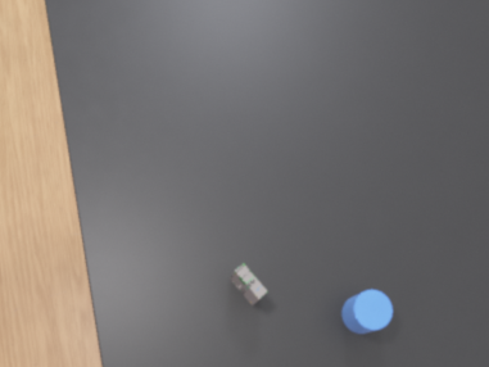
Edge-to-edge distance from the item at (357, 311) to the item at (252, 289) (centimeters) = 11.1 centimeters
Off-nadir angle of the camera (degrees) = 16°
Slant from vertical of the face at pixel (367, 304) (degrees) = 90°
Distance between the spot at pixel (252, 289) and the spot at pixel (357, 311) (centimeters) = 13.6 centimeters
